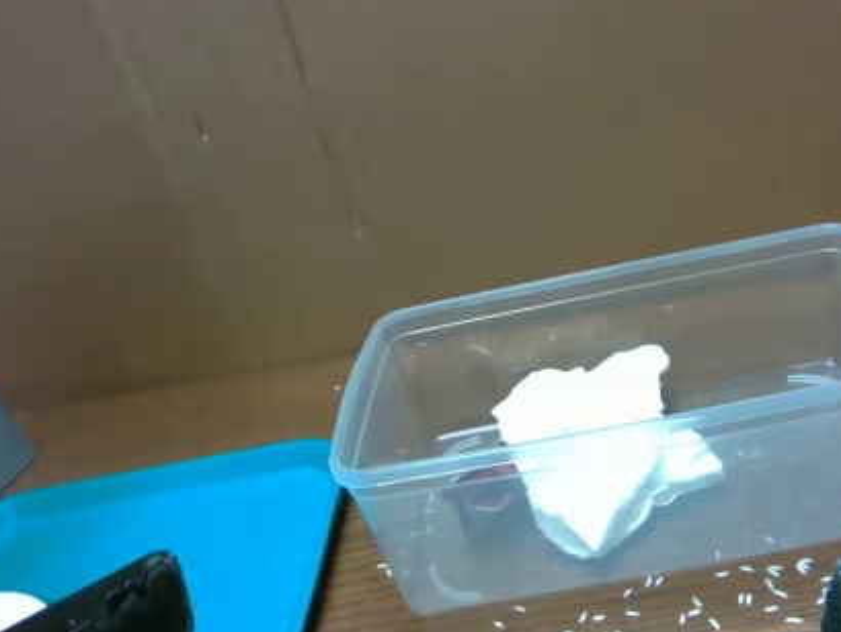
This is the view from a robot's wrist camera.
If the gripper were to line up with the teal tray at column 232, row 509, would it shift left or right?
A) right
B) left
B)
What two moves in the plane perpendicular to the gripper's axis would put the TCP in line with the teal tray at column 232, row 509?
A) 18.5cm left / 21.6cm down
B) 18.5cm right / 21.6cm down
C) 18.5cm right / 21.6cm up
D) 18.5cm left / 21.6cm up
A)
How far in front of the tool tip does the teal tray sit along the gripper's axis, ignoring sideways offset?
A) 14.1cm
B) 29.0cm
B)
